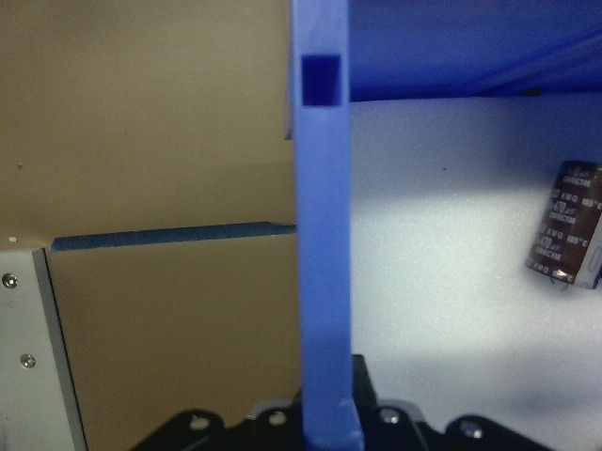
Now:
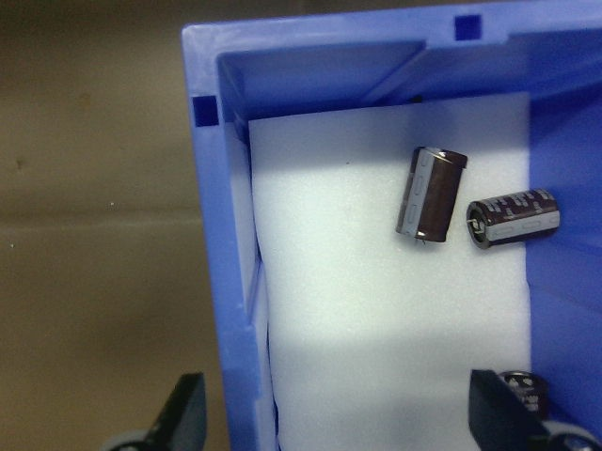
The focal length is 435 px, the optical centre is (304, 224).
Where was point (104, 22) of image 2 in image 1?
out of view
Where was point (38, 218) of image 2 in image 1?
out of view
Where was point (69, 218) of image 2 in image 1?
out of view
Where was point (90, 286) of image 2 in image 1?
out of view
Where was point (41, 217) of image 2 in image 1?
out of view
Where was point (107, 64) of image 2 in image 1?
out of view
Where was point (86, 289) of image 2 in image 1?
out of view
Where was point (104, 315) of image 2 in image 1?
out of view
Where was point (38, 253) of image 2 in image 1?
out of view
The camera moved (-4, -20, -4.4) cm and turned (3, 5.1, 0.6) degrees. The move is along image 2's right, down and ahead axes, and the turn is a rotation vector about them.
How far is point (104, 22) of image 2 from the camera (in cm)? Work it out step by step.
Match in image 1: out of view, so can't triangulate
Depth by eye ≈ 26.5 cm
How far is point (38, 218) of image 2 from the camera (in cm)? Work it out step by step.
Match in image 1: out of view, so can't triangulate
Depth by eye ≈ 27.7 cm
